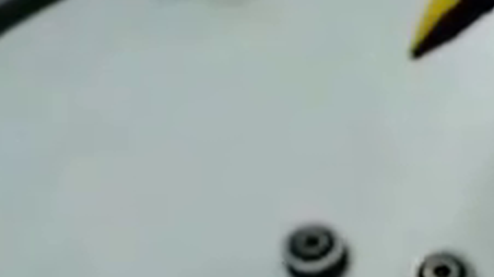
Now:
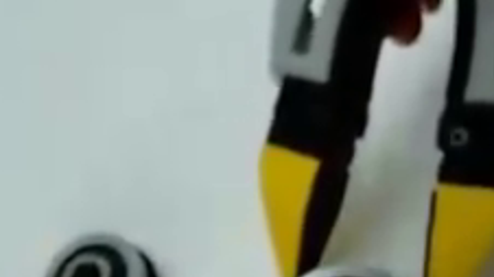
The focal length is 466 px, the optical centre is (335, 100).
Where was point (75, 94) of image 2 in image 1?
[290, 143]
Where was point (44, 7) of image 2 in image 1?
[253, 73]
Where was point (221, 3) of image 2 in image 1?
[389, 95]
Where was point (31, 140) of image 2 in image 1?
[260, 167]
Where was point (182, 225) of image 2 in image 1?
[361, 225]
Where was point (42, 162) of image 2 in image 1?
[270, 181]
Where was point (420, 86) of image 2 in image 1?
out of view
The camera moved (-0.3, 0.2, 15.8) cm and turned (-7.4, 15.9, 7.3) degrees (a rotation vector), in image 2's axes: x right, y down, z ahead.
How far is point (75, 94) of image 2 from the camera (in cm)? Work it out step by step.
In image 1: (290, 143)
Lens distortion: too large to triangulate
Depth ~ 23.8 cm
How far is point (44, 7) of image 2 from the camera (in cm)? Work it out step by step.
In image 1: (253, 73)
Lens distortion: too large to triangulate
Depth ~ 33.1 cm
